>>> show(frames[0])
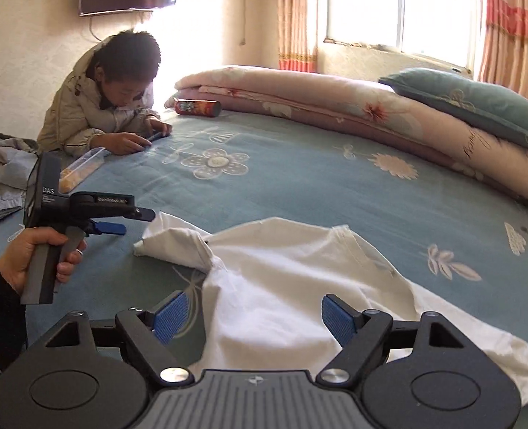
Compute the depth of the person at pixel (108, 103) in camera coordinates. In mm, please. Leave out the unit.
741

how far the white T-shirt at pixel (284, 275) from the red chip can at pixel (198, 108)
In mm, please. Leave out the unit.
899

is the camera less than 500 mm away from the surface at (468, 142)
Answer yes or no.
No

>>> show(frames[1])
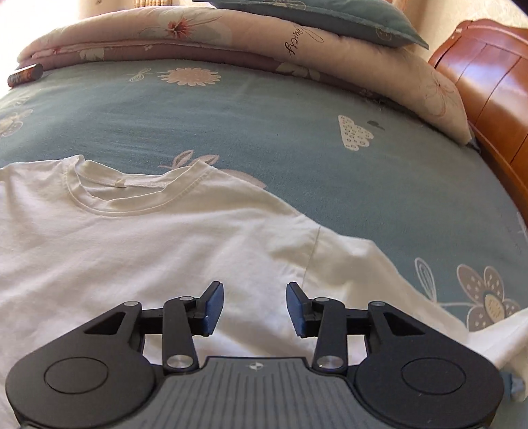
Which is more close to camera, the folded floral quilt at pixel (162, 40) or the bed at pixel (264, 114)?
bed

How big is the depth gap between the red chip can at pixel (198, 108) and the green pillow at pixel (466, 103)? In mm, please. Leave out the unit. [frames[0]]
359

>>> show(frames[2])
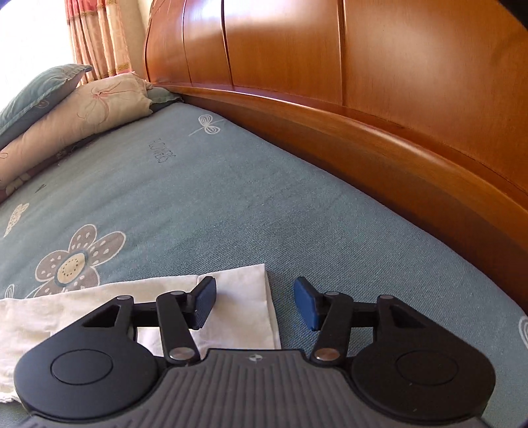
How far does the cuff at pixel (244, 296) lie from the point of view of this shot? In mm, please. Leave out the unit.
150

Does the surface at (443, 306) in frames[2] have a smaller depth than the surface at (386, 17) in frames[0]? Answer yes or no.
Yes

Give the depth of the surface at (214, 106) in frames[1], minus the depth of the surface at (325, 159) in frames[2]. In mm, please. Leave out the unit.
148

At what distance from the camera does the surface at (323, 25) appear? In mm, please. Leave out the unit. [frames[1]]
571

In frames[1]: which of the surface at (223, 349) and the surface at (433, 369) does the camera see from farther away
surface at (223, 349)

